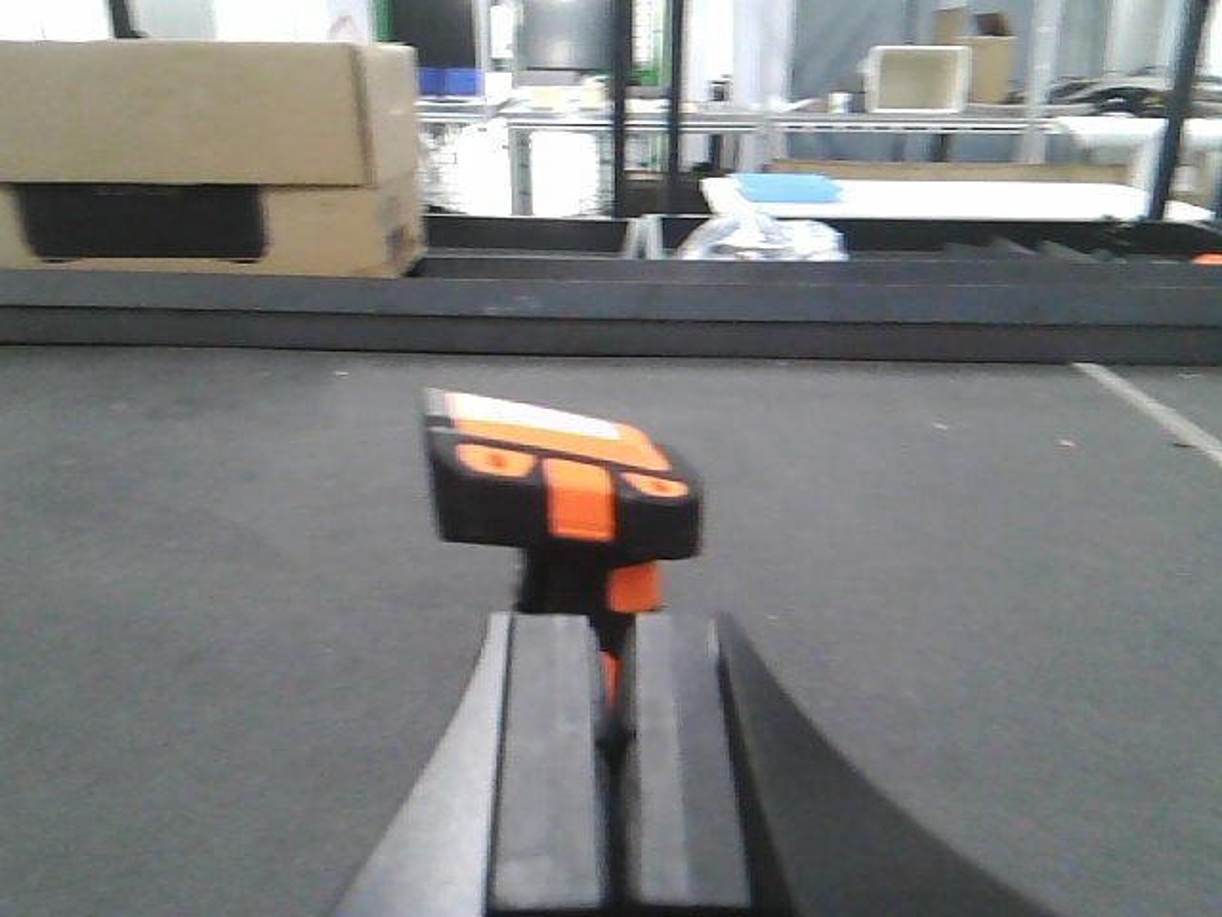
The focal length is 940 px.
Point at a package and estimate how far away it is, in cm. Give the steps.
Pixel: (260, 157)
Opposite edges: (209, 268), (212, 42)
Span in pixels = sqrt((212 - 209)^2 + (268 - 42)^2) = 226 px
Physical span ≈ 21.9 cm
Distance = focal length * physical span / span in pixels = 940 * 21.9 / 226 = 91.1 cm
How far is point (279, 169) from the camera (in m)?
0.940
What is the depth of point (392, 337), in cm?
97.0
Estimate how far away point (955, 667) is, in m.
0.495
